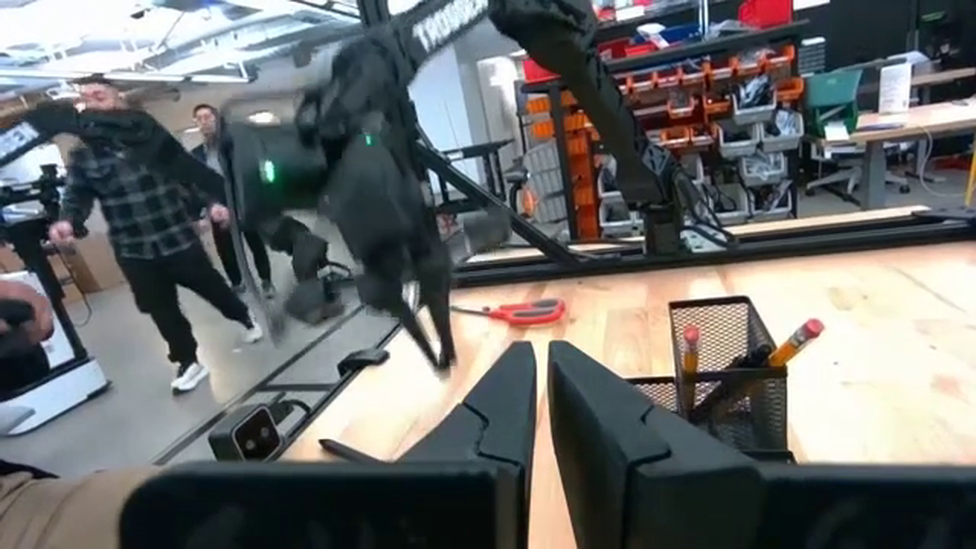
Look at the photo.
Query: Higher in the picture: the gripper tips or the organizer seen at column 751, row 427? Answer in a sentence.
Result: The gripper tips are higher in the picture.
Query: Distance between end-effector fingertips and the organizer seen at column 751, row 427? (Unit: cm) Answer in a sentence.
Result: Measured at the fingertips, my distance to the organizer seen at column 751, row 427 is 22 cm.
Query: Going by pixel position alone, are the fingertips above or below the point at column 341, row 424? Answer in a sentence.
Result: In the frame, the fingertips are above the point at column 341, row 424.
